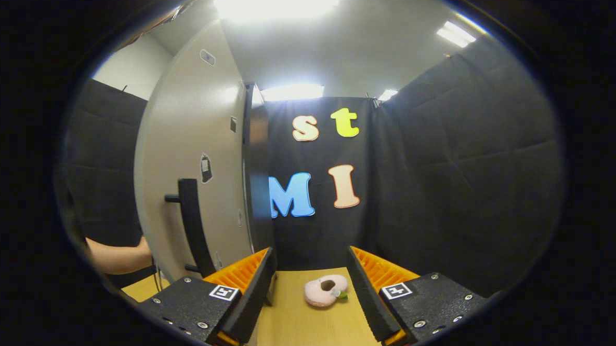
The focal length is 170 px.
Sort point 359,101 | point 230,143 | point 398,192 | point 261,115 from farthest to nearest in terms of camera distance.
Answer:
point 359,101 → point 398,192 → point 261,115 → point 230,143

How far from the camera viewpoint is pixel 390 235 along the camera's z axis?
0.855 metres

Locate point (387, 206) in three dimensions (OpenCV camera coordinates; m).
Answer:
(0.485, 0.233, 0.918)

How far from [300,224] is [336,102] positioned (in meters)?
1.079

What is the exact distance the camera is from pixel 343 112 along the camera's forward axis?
1.200 metres

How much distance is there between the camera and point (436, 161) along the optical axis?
66.8 centimetres

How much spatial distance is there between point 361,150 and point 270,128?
2.149 feet

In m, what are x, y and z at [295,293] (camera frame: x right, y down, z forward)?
(-0.060, 0.609, 0.556)

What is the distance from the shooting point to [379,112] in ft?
3.704

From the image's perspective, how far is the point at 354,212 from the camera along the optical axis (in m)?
0.979

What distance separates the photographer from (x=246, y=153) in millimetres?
438

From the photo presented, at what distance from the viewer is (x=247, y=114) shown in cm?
44.6

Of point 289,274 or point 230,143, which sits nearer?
point 230,143

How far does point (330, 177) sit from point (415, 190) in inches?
20.48

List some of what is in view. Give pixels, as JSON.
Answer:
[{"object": "wooden table", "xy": [309, 326]}, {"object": "black bar handle", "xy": [192, 228]}]

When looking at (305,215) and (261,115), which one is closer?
(261,115)

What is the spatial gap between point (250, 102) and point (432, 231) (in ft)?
3.353

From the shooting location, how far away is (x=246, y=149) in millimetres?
438
